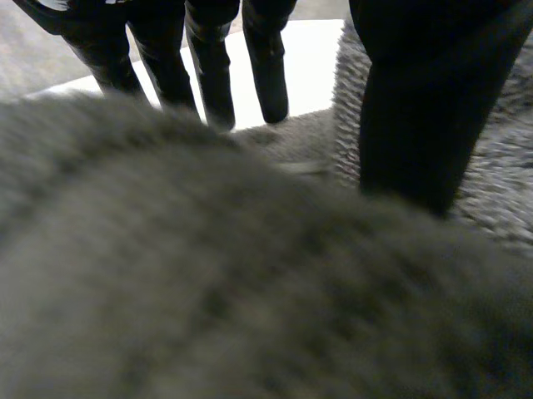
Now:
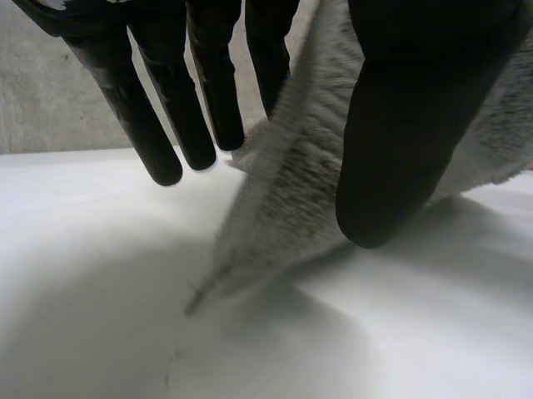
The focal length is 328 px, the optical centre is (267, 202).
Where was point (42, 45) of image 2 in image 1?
out of view
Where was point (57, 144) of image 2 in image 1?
[55, 76]
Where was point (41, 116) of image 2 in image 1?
[30, 50]
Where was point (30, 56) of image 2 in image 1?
out of view
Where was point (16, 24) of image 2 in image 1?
out of view
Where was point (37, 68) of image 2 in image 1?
out of view
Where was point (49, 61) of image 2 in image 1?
out of view
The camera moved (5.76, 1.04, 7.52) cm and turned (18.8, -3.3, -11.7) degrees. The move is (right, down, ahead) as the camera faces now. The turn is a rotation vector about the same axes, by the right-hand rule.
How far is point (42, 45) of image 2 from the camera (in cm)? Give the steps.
Match in image 1: out of view, so can't triangulate
Depth ≈ 49.8 cm
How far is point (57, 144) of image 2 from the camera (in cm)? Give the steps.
Match in image 1: (55, 76)
Lens distortion: small
Corrected for the turn = (55, 76) rotated by (-18.8, 3.3, 11.7) degrees = (113, 157)
Disparity in x = 113 - 57 = 56 px
Pixels from centre = 113 - 267 = -154 px
Depth = (focal length · move right - pixels from centre · move ahead) / disparity = (328 · 5.76 - (-154) · 7.52) / 56 = (1889.28 - (-1158.08)) / 56 = 3047.36 / 56 = 54.4 cm
